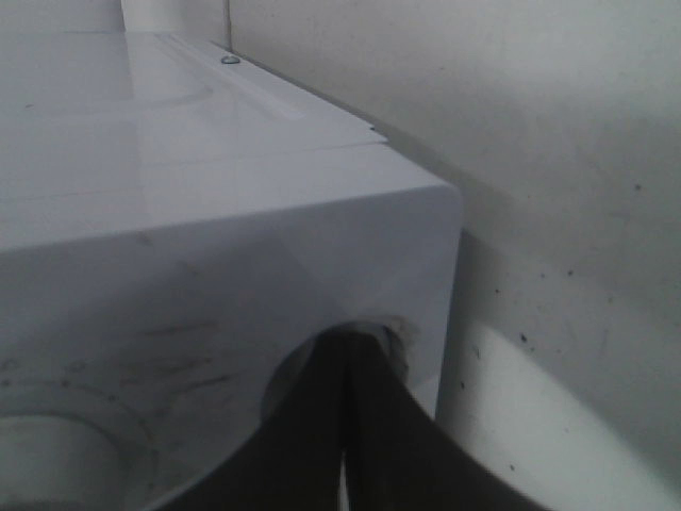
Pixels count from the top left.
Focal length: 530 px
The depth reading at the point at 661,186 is 3.6 in.
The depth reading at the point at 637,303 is 3.9 in.
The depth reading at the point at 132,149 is 4.7 in.
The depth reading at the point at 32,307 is 3.2 in.
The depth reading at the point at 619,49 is 3.7 in.
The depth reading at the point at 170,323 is 3.7 in.
